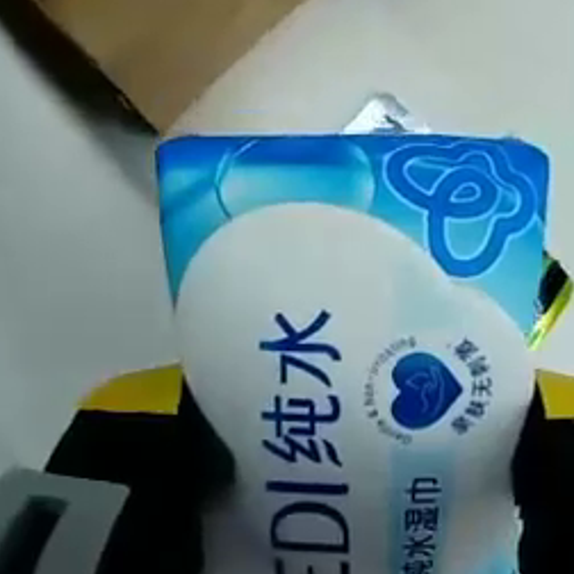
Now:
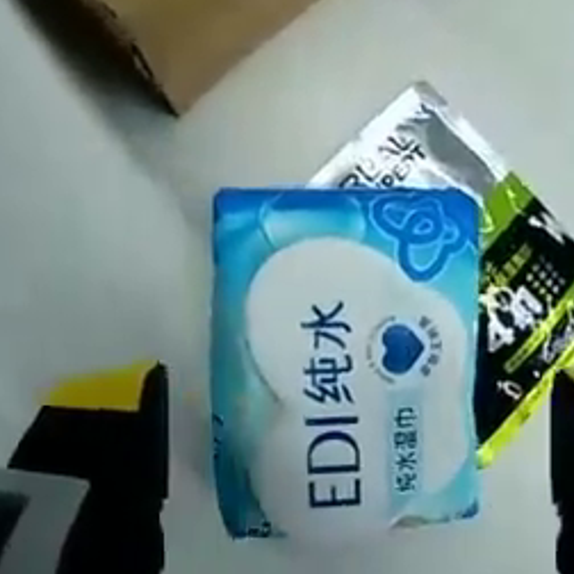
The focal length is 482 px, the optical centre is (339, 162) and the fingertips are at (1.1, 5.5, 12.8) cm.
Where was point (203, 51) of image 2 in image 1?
[175, 76]
